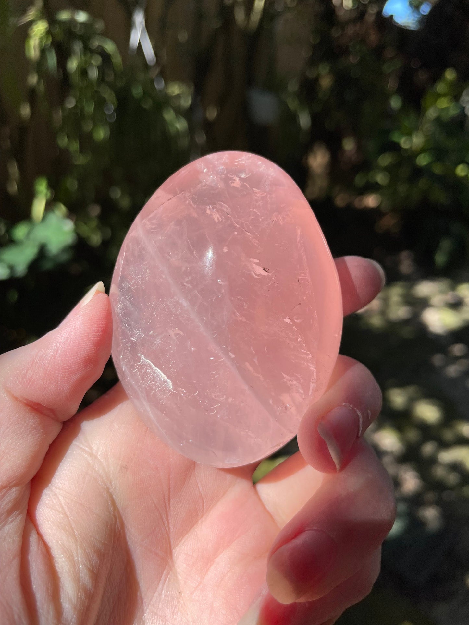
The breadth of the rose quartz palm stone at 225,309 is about 5.3 centimeters.
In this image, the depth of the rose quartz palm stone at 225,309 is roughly 14.8 centimeters.
